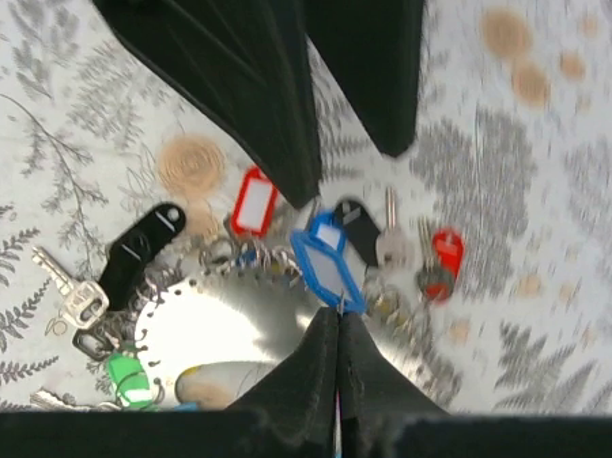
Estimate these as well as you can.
- greater camera distance (the surface at column 199, row 11, the surface at column 90, row 254): surface at column 90, row 254
- depth to the surface at column 343, row 151 (inches): 13.3
- the surface at column 276, row 214 z distance from camera (inches): 12.7
- camera-to-surface at column 418, row 161 distance (inches): 13.5
